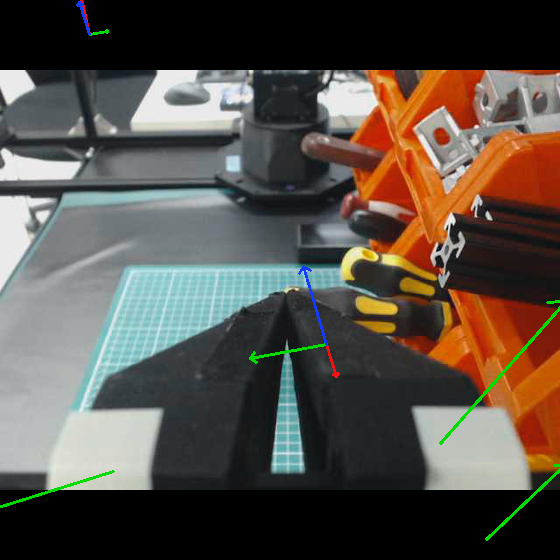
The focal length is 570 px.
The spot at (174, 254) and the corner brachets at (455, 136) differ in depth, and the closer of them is the corner brachets at (455, 136).
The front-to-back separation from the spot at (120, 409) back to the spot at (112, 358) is 41.7 cm.
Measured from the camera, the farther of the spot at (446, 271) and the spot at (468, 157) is the spot at (468, 157).
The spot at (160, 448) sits 7.0 cm from the camera.
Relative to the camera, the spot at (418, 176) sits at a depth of 28.5 cm.
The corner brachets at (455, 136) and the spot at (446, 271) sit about 10.6 cm from each other.
